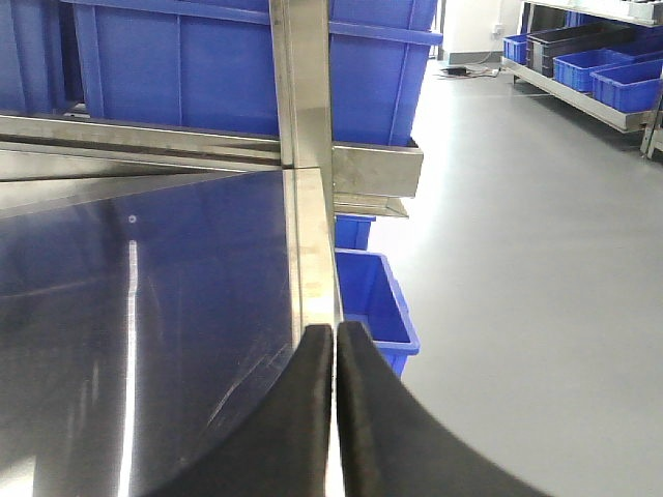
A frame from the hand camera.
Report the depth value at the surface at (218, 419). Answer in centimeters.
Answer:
About 29.5 cm
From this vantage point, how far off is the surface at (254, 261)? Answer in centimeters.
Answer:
About 45.4 cm
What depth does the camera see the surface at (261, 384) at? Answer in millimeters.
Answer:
About 320 mm
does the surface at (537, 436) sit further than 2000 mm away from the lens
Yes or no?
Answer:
No
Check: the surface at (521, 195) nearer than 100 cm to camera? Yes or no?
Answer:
No
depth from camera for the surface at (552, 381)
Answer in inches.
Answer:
About 54.7 in
